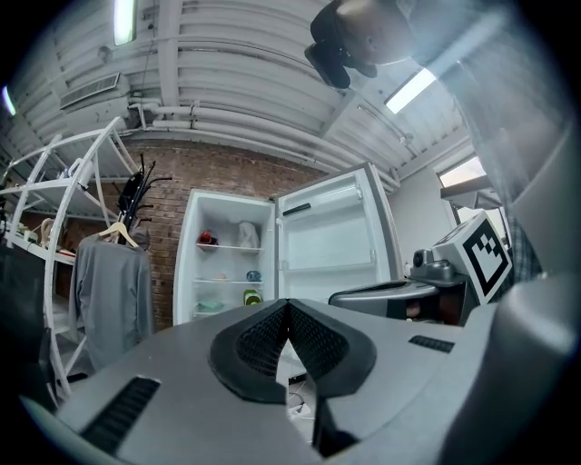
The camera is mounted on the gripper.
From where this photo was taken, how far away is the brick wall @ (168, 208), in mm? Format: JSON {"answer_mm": 1030}
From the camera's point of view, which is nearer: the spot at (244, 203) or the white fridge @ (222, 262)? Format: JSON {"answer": "spot at (244, 203)"}
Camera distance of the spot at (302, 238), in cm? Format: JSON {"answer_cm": 56.9}
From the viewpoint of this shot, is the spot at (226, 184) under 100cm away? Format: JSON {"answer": false}
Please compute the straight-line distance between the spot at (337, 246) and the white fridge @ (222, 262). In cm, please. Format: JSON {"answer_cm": 85.6}
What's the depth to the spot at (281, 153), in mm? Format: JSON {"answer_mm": 1685}
